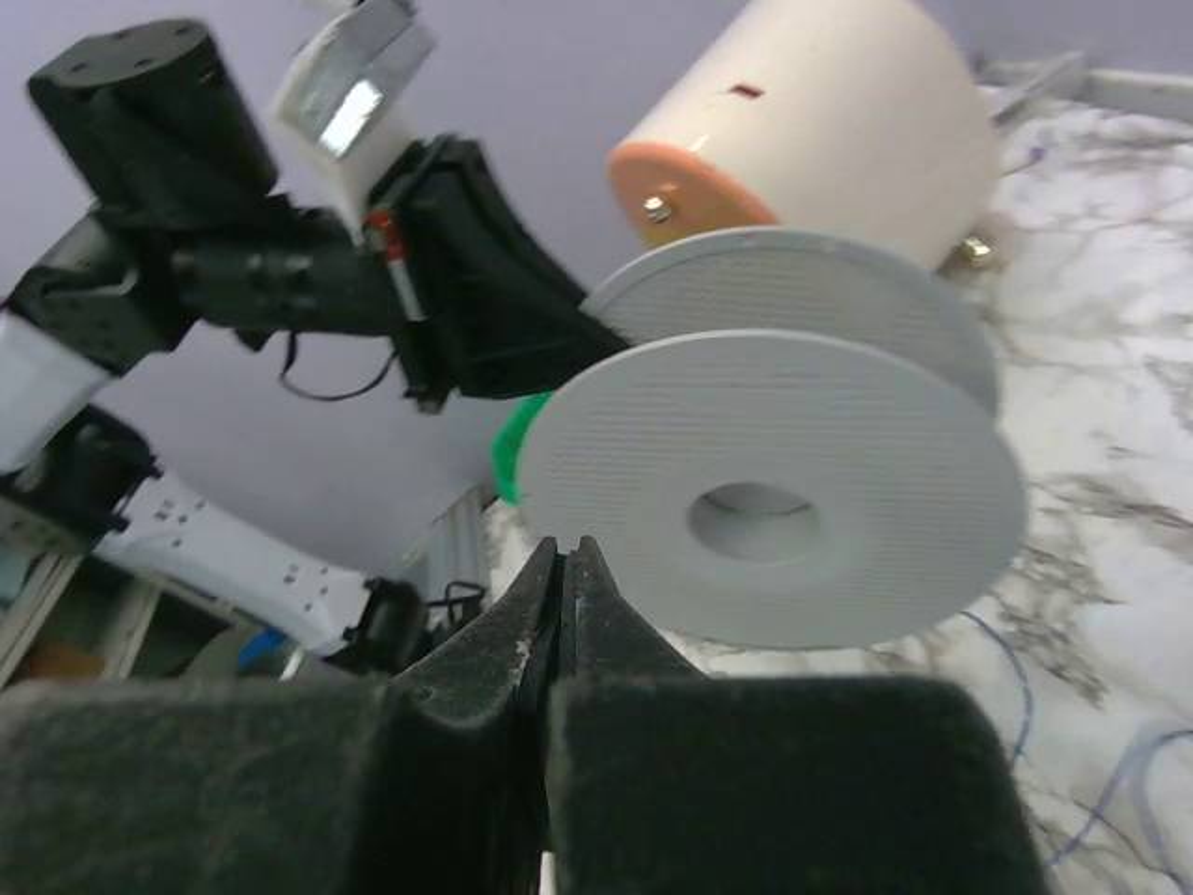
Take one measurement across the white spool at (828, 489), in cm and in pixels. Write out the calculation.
Real size ≈ 18.6 cm
Opposite edges: (521, 489), (1022, 489)
Size in the image = 1022 - 521 = 501 px
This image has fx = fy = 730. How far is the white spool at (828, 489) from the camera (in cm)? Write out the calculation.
Depth = focal length * real size / size in the image = 730 * 18.6 / 501 = 27.1 cm
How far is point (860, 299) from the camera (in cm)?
28.0
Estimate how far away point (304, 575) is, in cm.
59.5
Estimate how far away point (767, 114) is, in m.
0.45
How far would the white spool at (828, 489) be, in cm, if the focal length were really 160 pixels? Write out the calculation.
Depth = focal length * real size / size in the image = 160 * 18.6 / 501 = 5.9 cm
